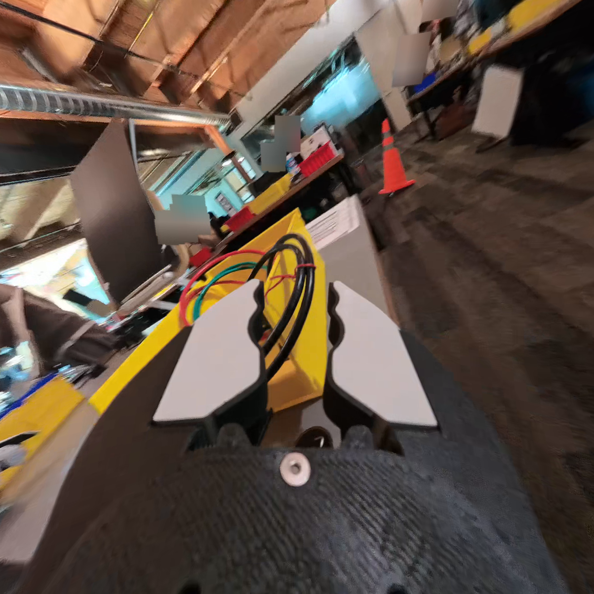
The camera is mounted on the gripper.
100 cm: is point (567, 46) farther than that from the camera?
Yes.

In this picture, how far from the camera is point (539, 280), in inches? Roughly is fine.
Roughly 39 in from the viewpoint.

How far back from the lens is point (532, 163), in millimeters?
1651 mm or so.

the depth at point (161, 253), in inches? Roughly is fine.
Roughly 24 in from the viewpoint.

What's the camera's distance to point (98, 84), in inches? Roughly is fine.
Estimated at 132 in.

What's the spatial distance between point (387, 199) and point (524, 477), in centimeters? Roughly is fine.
That's roughly 279 cm.

